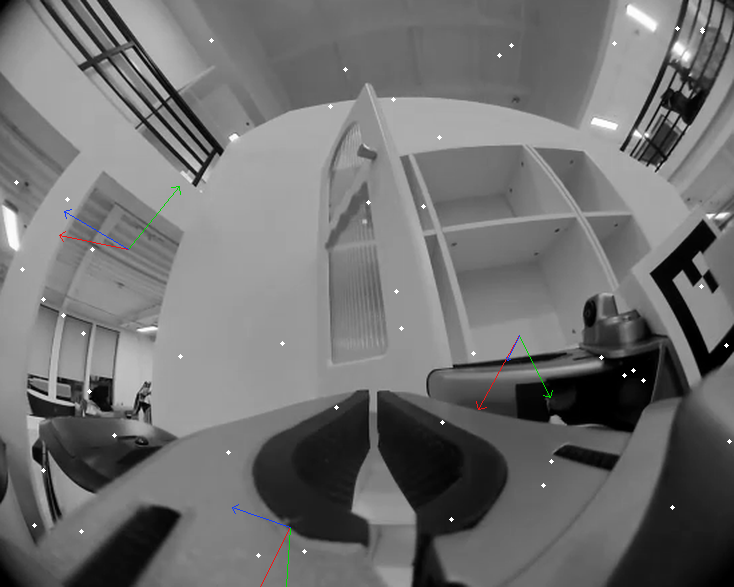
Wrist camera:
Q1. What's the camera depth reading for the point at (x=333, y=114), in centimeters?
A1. The camera is 132.6 cm from the point at (x=333, y=114).

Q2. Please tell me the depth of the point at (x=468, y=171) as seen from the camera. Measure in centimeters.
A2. 59.8 cm.

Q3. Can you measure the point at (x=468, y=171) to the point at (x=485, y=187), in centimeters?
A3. Close to 12.2 cm.

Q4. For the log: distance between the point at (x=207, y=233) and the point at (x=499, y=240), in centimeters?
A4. 152.7 cm

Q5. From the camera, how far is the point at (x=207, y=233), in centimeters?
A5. Estimated at 108.8 cm.

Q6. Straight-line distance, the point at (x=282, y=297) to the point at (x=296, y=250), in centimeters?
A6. It comes to 20.9 cm.

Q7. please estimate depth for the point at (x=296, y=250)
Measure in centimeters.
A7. The point at (x=296, y=250) sits about 82.1 cm away.

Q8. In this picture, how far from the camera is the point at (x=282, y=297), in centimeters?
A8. Somewhere near 75.3 cm.

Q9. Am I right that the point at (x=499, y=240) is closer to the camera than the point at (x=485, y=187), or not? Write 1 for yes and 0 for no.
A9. 1

